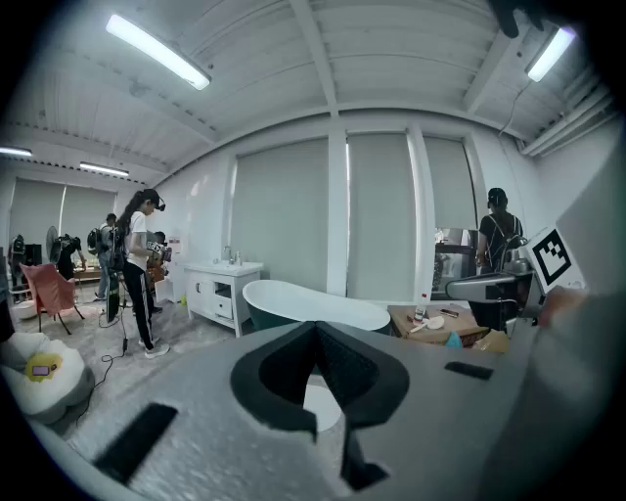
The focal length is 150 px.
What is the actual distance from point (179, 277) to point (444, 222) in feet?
13.64

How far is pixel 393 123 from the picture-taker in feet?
4.50

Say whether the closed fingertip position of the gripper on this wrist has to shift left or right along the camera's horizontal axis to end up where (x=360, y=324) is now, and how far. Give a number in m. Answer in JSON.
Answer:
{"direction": "right", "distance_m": 0.450}

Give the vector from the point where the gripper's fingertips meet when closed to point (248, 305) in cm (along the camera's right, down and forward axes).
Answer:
(-50.7, 38.0, 94.3)

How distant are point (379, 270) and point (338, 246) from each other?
555 millimetres

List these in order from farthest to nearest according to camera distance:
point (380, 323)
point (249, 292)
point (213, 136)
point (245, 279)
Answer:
point (213, 136) > point (245, 279) > point (249, 292) > point (380, 323)

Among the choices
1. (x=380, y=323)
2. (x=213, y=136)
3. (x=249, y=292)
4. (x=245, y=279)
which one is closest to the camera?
(x=380, y=323)

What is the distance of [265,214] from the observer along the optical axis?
1959mm

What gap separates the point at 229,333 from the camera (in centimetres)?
150.1

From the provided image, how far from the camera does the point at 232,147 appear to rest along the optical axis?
1.95m

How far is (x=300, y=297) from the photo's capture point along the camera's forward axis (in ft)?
5.19

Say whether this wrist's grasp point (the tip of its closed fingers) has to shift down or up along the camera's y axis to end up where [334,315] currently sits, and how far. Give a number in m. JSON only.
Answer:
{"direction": "down", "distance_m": 0.624}

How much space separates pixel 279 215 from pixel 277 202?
19.5cm

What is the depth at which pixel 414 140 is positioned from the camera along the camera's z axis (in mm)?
1301

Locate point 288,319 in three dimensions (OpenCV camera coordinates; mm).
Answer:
(-173, 477, 950)

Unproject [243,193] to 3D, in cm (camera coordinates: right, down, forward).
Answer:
(-108.1, -87.7, 206.8)

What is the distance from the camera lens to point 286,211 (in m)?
1.87

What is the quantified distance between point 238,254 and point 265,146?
166.0 cm

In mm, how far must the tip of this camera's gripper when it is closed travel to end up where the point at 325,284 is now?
1687

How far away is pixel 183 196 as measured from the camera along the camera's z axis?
7.641ft

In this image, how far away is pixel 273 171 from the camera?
6.293 ft

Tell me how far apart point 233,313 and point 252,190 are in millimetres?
1688

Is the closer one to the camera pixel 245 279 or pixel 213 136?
pixel 245 279

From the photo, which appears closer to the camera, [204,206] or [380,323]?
[380,323]

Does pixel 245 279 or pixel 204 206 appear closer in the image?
pixel 245 279

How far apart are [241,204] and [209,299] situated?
4.698ft

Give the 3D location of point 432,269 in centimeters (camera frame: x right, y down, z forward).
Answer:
(121.5, 19.9, 125.6)
